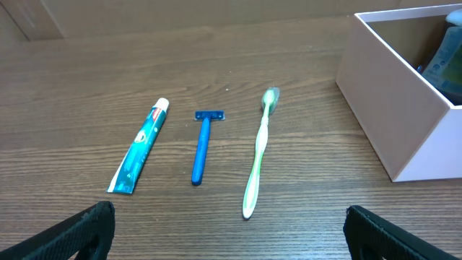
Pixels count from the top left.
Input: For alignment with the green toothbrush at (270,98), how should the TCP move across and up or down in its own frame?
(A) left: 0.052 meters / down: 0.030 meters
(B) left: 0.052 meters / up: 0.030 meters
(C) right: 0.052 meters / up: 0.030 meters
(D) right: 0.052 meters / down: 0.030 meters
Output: D
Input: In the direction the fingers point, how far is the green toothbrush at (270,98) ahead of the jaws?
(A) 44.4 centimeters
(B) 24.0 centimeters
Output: B
